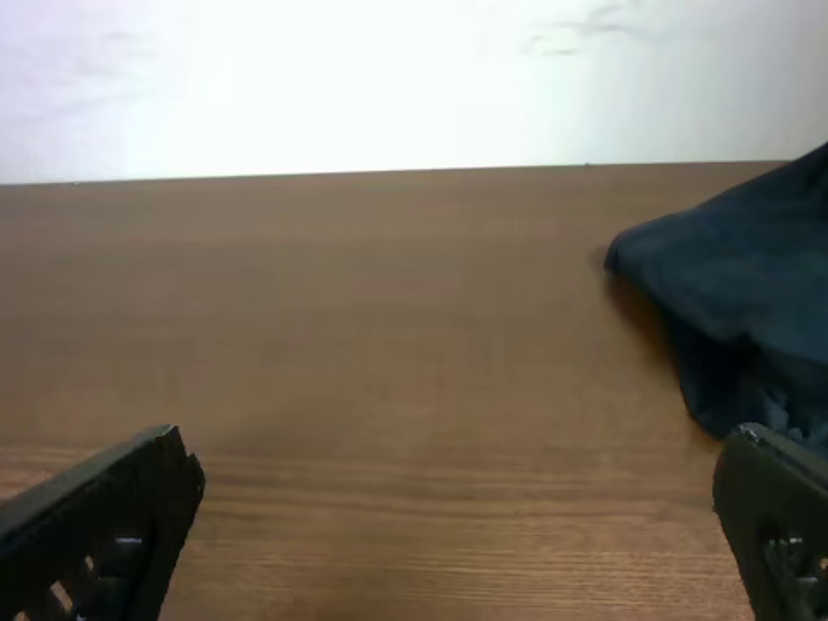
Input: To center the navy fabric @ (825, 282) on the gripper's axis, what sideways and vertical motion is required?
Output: 20.0 centimetres right, 4.1 centimetres down
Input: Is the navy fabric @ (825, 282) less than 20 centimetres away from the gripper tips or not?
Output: nope
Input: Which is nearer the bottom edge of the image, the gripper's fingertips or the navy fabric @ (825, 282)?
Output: the gripper's fingertips
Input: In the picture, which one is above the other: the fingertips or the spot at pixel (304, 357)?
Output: the spot at pixel (304, 357)
